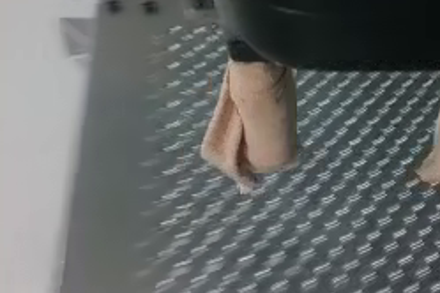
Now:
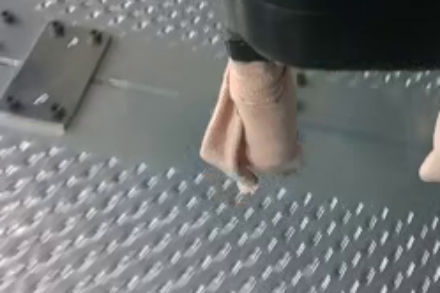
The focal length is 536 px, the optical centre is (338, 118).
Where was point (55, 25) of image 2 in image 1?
out of view
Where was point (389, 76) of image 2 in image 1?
out of view
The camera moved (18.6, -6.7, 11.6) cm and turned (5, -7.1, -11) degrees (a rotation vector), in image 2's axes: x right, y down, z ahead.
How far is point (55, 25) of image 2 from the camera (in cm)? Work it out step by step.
Match in image 1: out of view, so can't triangulate
Estimated depth ≈ 43.5 cm
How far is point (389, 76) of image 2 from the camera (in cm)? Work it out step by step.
Match in image 1: out of view, so can't triangulate
Estimated depth ≈ 49.1 cm
